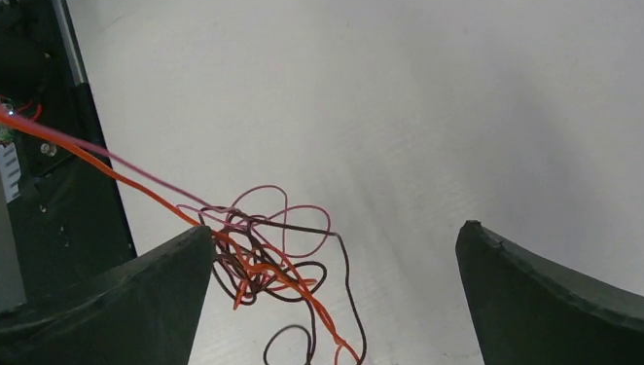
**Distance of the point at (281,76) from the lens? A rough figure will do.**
Around 32 cm.

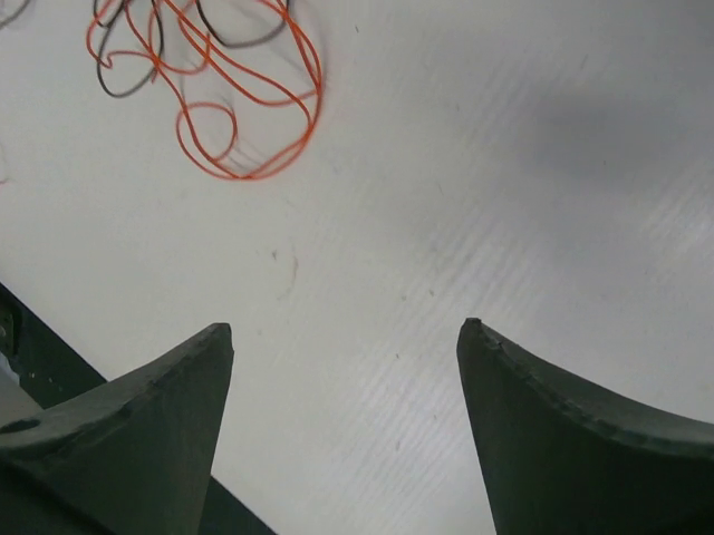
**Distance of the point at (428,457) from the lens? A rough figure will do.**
Around 30 cm.

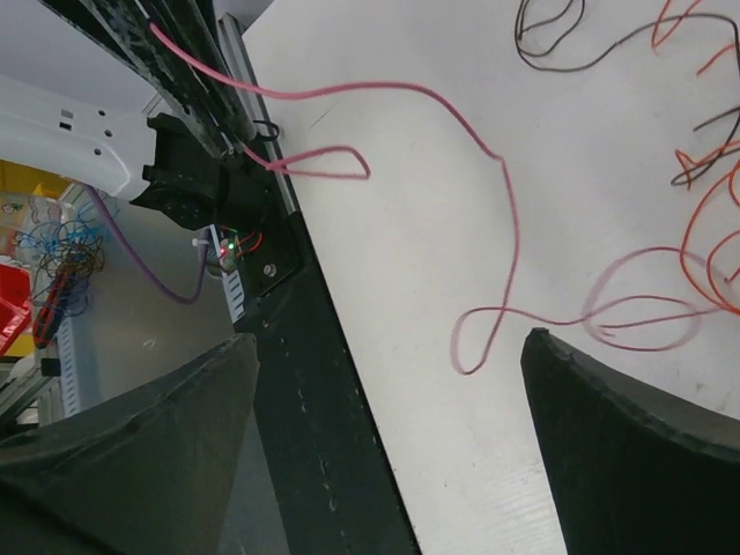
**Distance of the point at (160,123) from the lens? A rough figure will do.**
Around 46 cm.

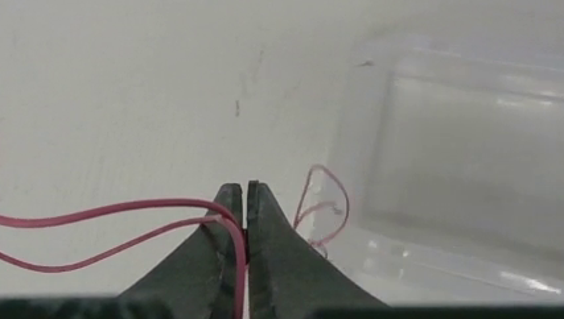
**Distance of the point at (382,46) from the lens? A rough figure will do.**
Around 39 cm.

